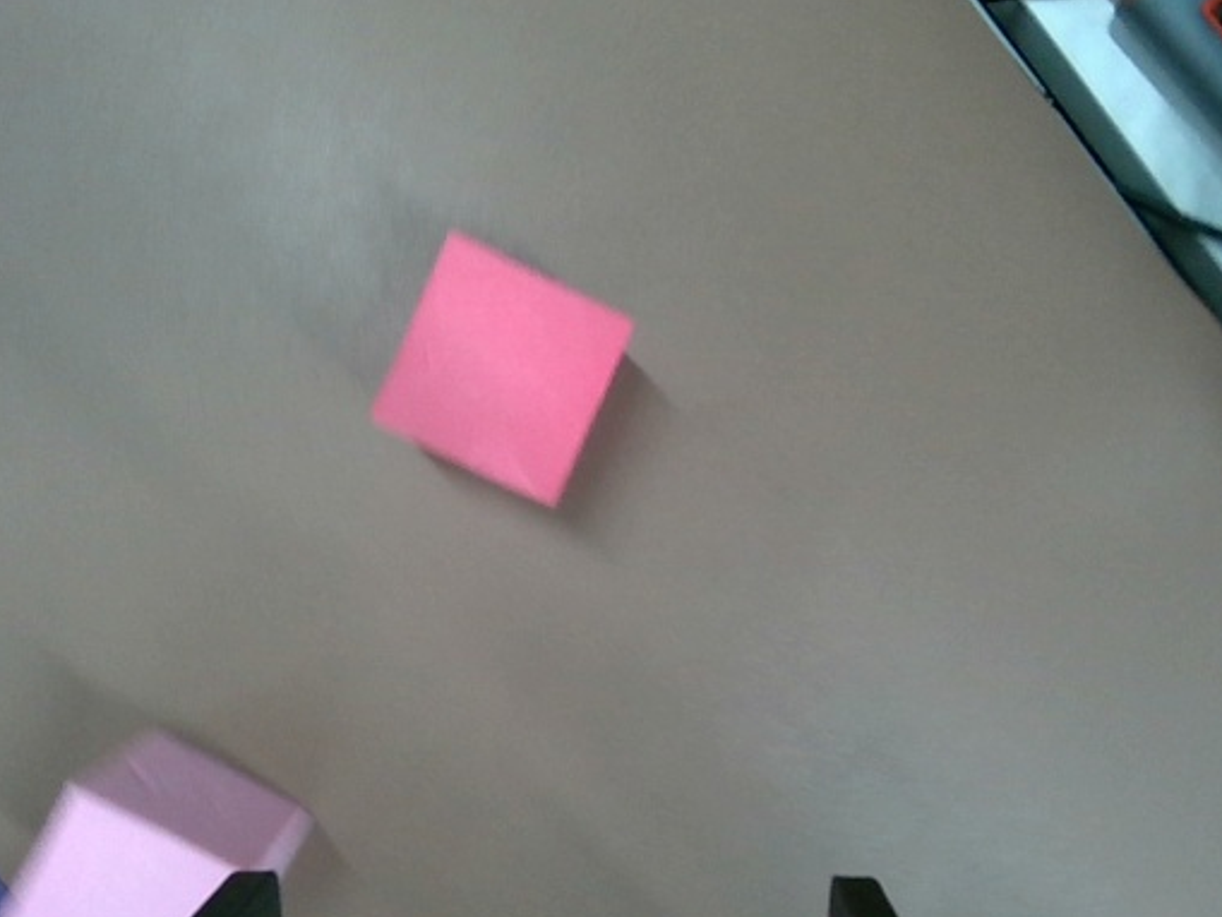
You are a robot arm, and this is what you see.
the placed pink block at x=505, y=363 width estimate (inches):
2.3
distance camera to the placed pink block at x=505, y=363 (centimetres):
27.0
